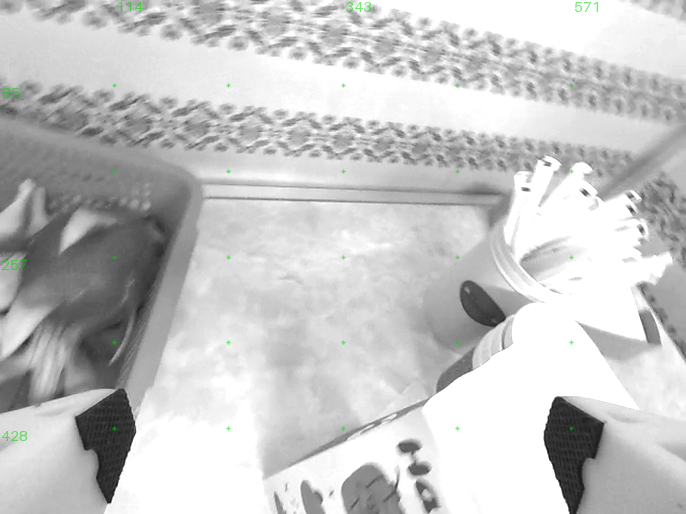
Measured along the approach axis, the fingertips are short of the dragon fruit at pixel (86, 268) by 21 cm.
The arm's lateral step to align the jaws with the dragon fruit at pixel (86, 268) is 19 cm left.
